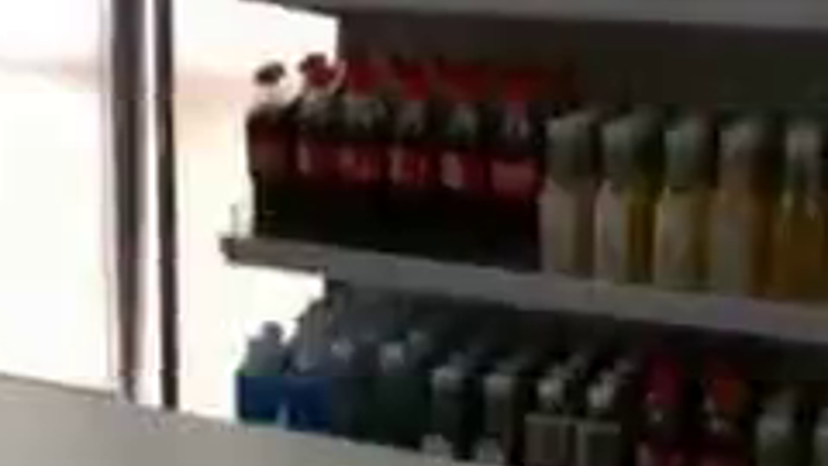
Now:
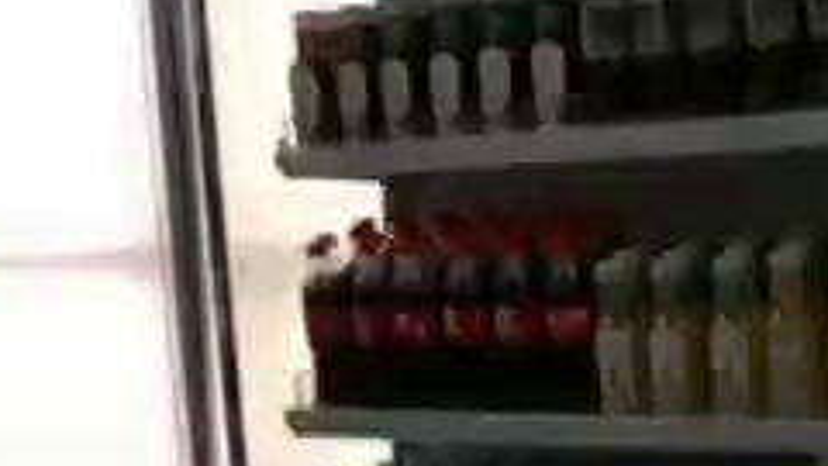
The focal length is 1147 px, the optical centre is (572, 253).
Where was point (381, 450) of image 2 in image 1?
[312, 285]
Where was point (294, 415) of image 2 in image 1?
[230, 244]
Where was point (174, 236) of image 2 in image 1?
[115, 51]
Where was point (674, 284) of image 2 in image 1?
[624, 153]
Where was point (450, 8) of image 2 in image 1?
out of view
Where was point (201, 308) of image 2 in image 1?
[140, 126]
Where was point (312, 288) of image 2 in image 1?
[256, 117]
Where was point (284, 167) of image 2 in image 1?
out of view
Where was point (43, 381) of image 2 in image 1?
out of view
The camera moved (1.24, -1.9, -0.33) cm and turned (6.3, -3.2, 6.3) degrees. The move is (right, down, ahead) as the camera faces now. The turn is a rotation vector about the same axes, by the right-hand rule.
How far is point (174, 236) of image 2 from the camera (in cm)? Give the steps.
Same point in image 1: (115, 51)
Lens distortion: small
Corrected for the turn = (115, 51) rotated by (-6.3, 3.2, -6.3) degrees = (180, 228)
Disparity in y = 228 - 236 = -8 px, too small to triangulate
Depth by eye ≈ 239.8 cm
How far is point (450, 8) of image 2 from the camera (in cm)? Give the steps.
Same point in image 1: out of view, so can't triangulate
Depth by eye ≈ 151.4 cm
